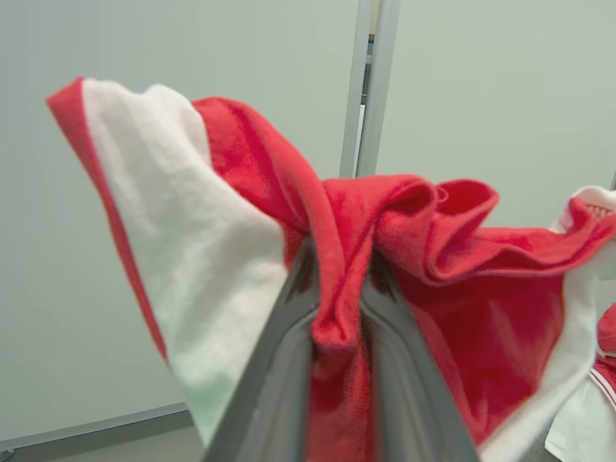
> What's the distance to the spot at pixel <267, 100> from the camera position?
69.5 cm
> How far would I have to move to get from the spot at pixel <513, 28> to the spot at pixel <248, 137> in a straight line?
98.9 cm
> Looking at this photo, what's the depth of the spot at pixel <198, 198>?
10.9 cm
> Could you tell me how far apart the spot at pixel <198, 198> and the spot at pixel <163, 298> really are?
3.0 cm
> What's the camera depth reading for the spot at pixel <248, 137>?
12.5 cm
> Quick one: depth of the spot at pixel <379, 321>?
8.0 cm
